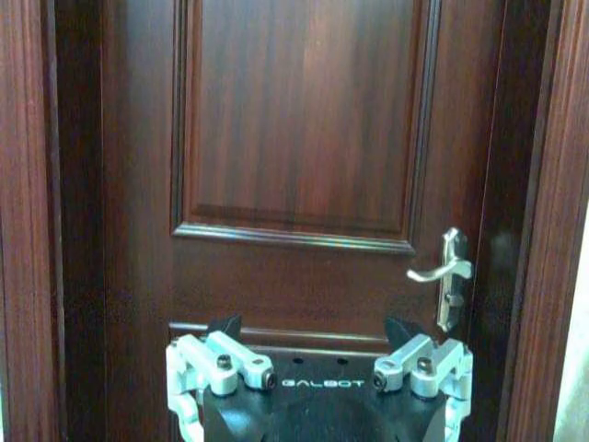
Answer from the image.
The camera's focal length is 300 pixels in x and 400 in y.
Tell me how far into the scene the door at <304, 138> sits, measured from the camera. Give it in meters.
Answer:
~0.510 meters
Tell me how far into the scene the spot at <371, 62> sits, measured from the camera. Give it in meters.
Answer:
~0.503 meters
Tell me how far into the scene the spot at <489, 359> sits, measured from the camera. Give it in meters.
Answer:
~0.493 meters
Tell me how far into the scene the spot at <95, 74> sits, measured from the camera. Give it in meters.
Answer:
~0.468 meters
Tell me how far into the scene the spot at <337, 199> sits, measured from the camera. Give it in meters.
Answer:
~0.521 meters
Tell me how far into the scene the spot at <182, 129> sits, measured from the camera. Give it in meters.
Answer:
~0.500 meters
